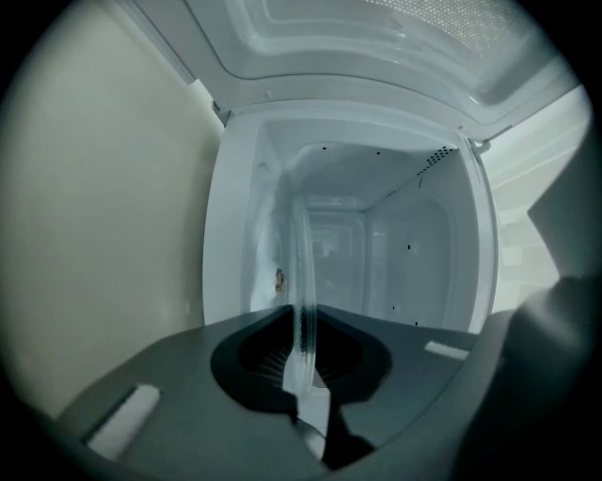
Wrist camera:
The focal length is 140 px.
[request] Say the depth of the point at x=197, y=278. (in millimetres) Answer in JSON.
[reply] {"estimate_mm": 98}
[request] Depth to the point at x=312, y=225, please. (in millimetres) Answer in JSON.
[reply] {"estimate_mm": 334}
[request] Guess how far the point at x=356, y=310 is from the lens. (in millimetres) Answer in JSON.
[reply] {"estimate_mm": 303}
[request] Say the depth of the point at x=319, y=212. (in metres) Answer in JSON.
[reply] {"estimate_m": 0.332}
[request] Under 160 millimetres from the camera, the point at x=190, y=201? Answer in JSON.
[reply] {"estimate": true}
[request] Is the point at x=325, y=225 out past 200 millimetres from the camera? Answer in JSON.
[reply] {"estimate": true}
